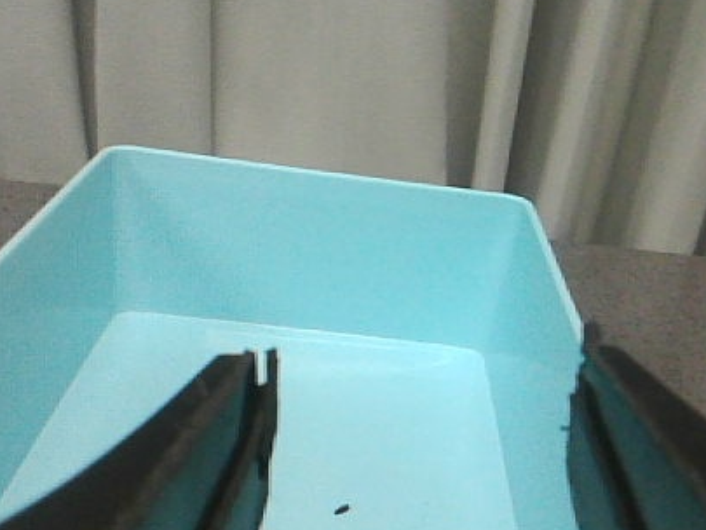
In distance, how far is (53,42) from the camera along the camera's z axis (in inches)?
24.72

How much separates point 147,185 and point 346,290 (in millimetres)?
127

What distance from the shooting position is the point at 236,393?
106 millimetres

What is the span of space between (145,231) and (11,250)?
5.46 inches

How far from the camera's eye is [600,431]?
105mm

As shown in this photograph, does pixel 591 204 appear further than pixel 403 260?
Yes

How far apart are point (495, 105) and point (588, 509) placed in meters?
0.58

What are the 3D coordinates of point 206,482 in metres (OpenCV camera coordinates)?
(-0.015, 0.023, 0.095)

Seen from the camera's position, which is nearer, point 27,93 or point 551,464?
point 551,464

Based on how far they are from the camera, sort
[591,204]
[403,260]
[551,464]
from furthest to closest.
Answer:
1. [591,204]
2. [403,260]
3. [551,464]

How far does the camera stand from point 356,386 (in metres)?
0.48

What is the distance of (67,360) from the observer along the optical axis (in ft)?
1.45

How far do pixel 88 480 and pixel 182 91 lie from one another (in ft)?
1.93

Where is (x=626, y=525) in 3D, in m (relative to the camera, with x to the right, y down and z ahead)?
(0.030, 0.029, 0.095)

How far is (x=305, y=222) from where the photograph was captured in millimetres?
491

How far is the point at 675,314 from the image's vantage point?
0.60 m

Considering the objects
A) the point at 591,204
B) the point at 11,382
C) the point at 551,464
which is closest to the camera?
the point at 551,464

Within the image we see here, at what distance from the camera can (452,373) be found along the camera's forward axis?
19.52 inches

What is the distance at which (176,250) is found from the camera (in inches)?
19.74

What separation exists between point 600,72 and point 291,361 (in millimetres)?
351

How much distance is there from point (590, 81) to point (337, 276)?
29.1cm

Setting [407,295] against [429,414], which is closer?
[429,414]

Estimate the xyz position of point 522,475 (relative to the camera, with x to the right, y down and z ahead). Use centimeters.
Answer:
(7.5, 9.3, 38.2)
